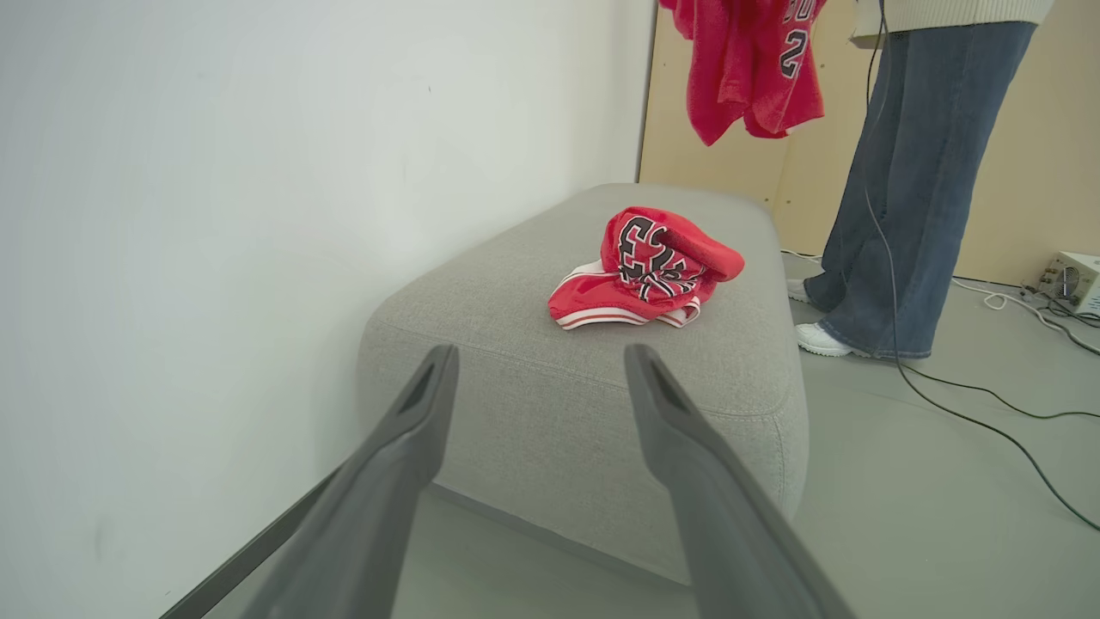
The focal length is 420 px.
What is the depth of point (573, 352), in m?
0.450
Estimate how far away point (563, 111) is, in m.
1.097
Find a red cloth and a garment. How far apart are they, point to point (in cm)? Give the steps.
Red cloth: at (663, 265), depth ≈ 44.0 cm
Garment: at (949, 65), depth ≈ 71.4 cm
Difference across the image ≈ 71.4 cm
Depth difference = 71.4 - 44.0 = 27.4 cm
Total distance = √(difference across the image² + depth difference²) = √(71.4² + 27.4²) = 76.5 cm
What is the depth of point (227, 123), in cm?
42.3
